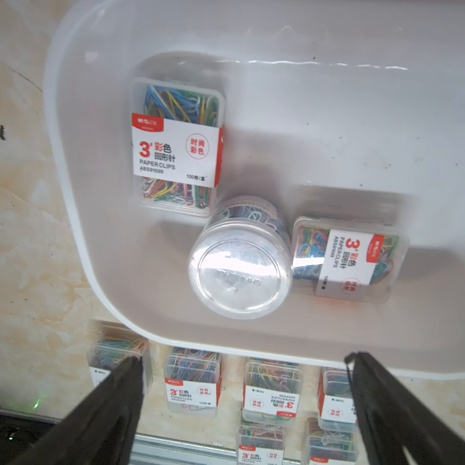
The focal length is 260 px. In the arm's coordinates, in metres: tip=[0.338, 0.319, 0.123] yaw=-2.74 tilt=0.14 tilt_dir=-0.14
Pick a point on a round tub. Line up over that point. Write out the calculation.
Round tub: pixel (240, 274)
Going straight down, the gripper lands at: (257, 280)
Offset right in the picture ≈ -0.011 m
Offset up in the picture ≈ 0.003 m
Picture right, in the arm's axes = (cos(yaw), sin(yaw)) = (cos(-2.74), sin(-2.74)) = (-0.920, -0.391)
Picture up, in the arm's axes = (-sin(yaw), cos(yaw)) = (0.391, -0.920)
Move = offset right * picture right + offset up * picture up = -0.011 * (-0.920, -0.391) + 0.003 * (0.391, -0.920) = (0.011, 0.002) m
New position = tip + move = (0.338, 0.319) + (0.011, 0.002) = (0.349, 0.321) m
Distance to move = sqrt(0.011^2 + 0.002^2) = 0.011 m
Lined up before the move (within 0.02 m)? 0.011 < 0.02, so yes
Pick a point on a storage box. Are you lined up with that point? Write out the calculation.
Storage box: pixel (272, 342)
Going straight down, the gripper lands at: (257, 280)
Offset right in the picture ≈ 0.010 m
Offset up in the picture ≈ -0.036 m
Picture right, in the arm's axes = (cos(yaw), sin(yaw)) = (cos(-2.74), sin(-2.74)) = (-0.920, -0.391)
Picture up, in the arm's axes = (-sin(yaw), cos(yaw)) = (0.391, -0.920)
Move = offset right * picture right + offset up * picture up = 0.010 * (-0.920, -0.391) + (-0.036) * (0.391, -0.920) = (-0.023, 0.029) m
New position = tip + move = (0.338, 0.319) + (-0.023, 0.029) = (0.315, 0.348) m
Distance to move = sqrt((-0.023)^2 + 0.029^2) = 0.037 m
Lined up (within 0.02 m)? 0.037 >= 0.02, so no
